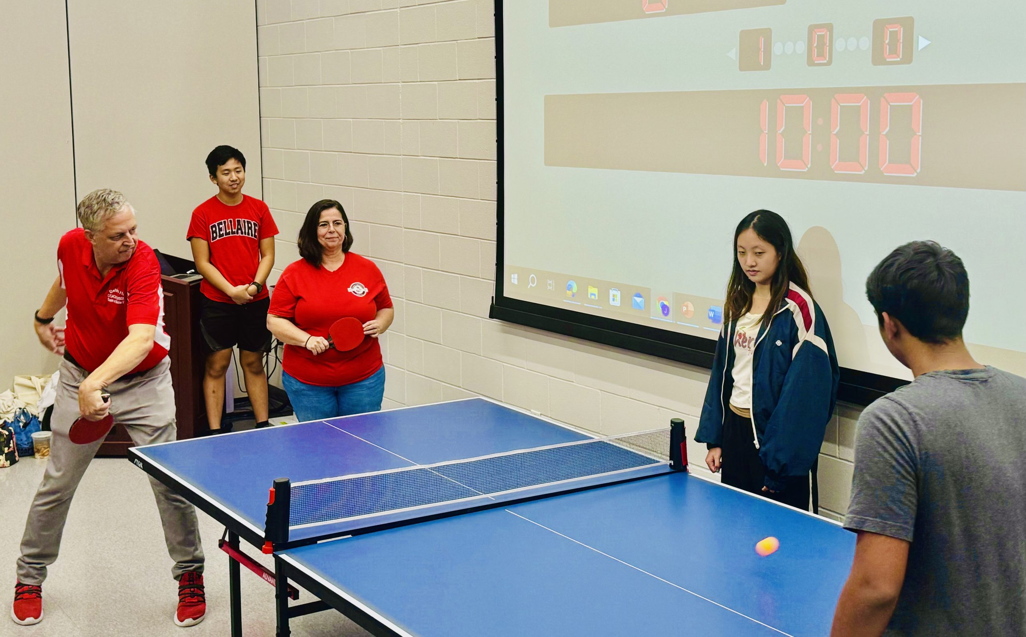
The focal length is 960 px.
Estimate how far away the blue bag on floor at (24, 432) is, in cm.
563.7
